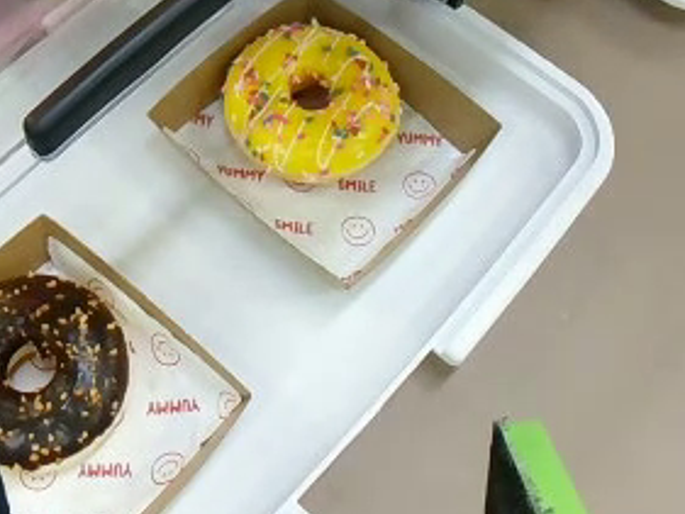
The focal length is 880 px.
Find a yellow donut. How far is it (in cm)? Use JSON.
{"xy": [313, 105], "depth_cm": 46.7}
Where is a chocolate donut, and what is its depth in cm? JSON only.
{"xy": [37, 427], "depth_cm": 38.4}
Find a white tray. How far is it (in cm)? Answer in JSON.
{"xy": [318, 349], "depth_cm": 43.1}
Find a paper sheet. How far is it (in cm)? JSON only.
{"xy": [74, 505], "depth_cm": 39.6}
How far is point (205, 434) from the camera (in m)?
0.41
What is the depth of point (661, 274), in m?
0.45
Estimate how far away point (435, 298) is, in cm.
44.0
